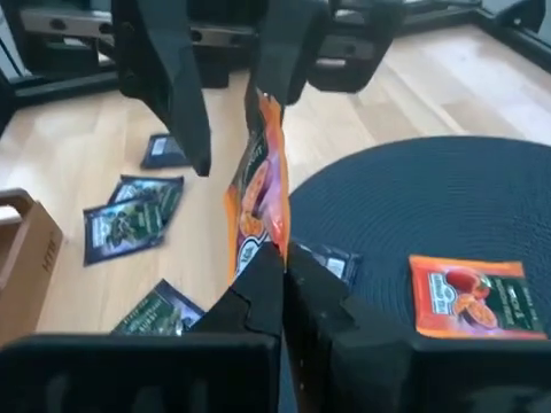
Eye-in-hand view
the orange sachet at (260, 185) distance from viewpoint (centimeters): 12.8
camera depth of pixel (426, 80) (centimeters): 49.0
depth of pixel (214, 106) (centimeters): 49.3
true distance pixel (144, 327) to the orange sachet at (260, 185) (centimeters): 20.0
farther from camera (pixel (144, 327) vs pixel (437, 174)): pixel (437, 174)
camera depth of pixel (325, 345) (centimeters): 6.6
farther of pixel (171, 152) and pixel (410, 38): pixel (410, 38)
